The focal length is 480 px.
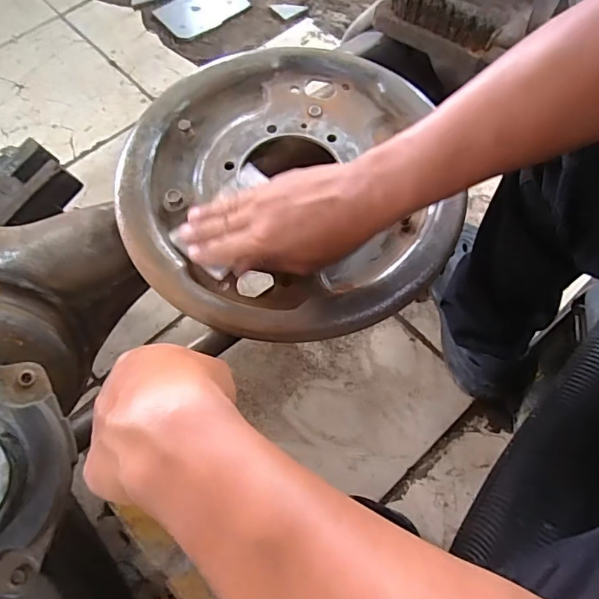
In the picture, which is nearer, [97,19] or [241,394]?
[241,394]

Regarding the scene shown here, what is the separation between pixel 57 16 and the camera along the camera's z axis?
1.042 metres

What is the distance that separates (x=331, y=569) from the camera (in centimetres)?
16.2

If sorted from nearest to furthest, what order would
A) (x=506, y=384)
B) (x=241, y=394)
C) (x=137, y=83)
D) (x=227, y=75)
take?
(x=227, y=75) → (x=506, y=384) → (x=241, y=394) → (x=137, y=83)

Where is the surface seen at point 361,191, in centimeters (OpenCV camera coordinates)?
(4.3, -7.4, 33.3)

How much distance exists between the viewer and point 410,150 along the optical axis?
321 millimetres

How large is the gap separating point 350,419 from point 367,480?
8.5 cm

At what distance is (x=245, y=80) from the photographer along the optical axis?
1.545ft

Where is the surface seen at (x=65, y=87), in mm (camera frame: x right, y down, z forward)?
(-465, -422, 961)

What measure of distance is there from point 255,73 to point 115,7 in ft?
2.674

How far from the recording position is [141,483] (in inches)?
7.49

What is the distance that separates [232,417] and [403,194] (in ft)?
0.660

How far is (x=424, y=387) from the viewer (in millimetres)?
708

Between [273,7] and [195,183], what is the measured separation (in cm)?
82.5

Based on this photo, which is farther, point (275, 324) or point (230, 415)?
point (275, 324)

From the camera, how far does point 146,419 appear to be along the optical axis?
7.78 inches

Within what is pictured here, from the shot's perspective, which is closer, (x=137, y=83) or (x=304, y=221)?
(x=304, y=221)

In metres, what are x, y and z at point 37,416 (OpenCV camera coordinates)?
(-0.172, 0.077, 0.318)

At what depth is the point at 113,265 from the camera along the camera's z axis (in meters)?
0.428

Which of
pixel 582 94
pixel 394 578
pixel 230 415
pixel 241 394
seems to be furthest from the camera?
pixel 241 394

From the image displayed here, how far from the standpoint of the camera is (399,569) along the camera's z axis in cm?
16.6

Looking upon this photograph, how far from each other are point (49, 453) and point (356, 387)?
0.470 m

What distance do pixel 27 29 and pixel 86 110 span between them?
0.921 ft
